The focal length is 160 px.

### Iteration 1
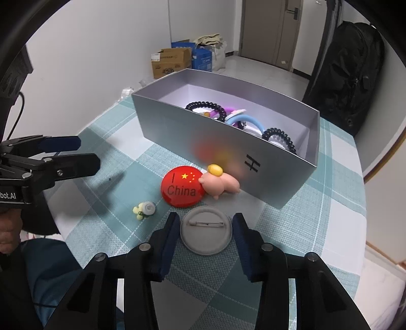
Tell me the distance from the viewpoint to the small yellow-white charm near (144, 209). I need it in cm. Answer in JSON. {"value_cm": 12.1}
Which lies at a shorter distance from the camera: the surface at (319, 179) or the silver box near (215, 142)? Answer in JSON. {"value": "silver box near (215, 142)"}
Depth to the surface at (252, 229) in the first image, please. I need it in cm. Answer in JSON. {"value_cm": 12.1}
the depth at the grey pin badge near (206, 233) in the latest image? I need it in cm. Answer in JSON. {"value_cm": 11.6}

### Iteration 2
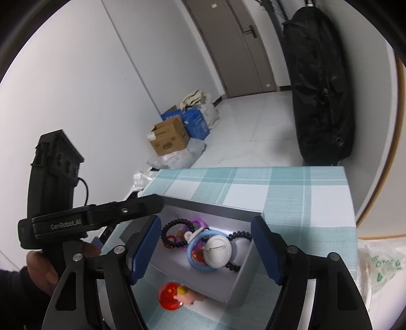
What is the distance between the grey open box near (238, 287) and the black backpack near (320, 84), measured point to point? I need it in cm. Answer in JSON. {"value_cm": 36.5}
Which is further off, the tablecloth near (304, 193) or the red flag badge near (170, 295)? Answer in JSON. {"value": "tablecloth"}
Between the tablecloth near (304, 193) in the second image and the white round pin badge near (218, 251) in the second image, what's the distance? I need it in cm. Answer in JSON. {"value_cm": 15.4}
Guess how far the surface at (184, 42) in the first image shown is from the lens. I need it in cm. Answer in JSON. {"value_cm": 91.2}
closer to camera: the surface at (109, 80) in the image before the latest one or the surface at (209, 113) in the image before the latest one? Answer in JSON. {"value": "surface at (209, 113) in the image before the latest one"}
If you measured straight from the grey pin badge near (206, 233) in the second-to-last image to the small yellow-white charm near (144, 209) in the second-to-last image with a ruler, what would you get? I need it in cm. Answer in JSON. {"value_cm": 5.4}
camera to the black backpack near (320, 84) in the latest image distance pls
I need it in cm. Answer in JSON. {"value_cm": 21.4}
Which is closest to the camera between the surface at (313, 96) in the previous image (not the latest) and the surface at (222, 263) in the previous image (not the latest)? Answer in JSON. {"value": "surface at (222, 263) in the previous image (not the latest)"}
